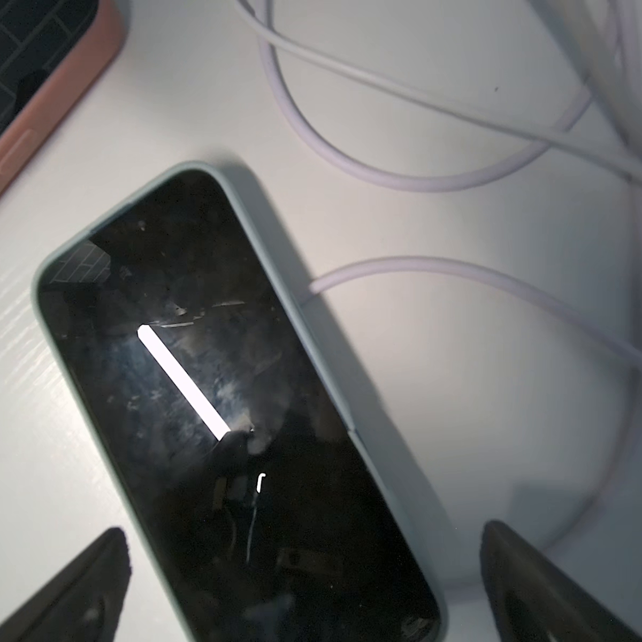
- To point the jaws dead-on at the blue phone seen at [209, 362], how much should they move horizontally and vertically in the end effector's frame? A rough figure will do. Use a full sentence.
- The alignment correction needed for the blue phone seen at [209, 362] in the gripper frame is 3 centimeters left and 3 centimeters up.
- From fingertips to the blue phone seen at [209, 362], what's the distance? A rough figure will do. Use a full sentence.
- Measured at the fingertips, my distance to the blue phone seen at [209, 362] is 5 centimeters.
